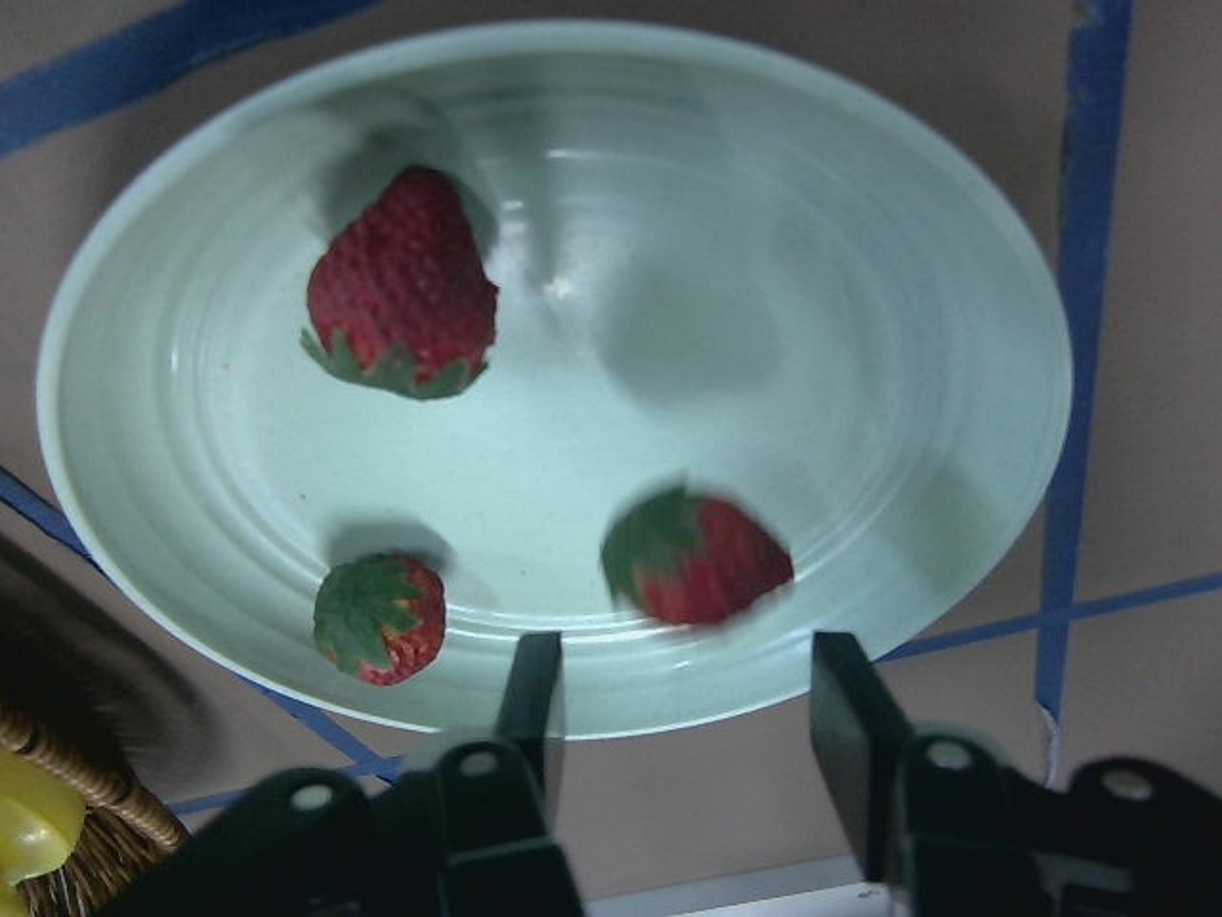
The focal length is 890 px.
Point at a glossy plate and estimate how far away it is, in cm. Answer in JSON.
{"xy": [917, 249], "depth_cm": 15.4}
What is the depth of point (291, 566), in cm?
21.2
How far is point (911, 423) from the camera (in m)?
0.192
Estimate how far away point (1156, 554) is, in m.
0.255
